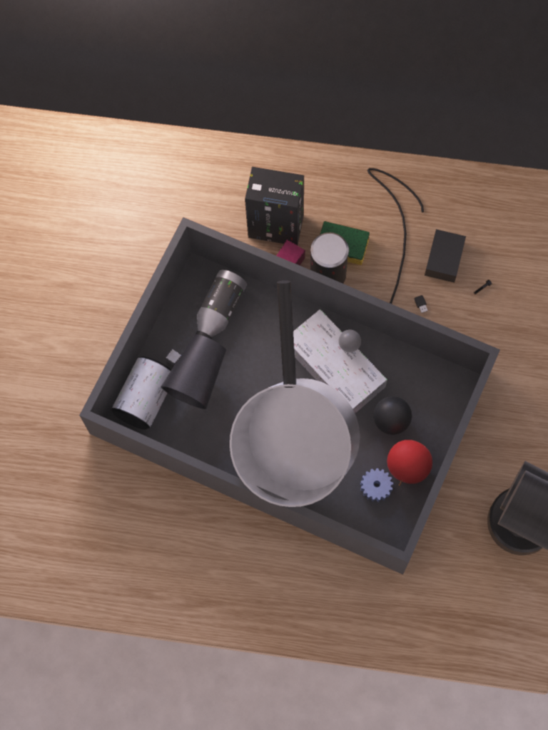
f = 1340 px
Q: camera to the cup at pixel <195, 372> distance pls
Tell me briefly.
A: About 228 centimetres.
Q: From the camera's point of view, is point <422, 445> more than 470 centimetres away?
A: No
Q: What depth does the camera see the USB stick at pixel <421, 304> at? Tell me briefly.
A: 242 centimetres from the camera.
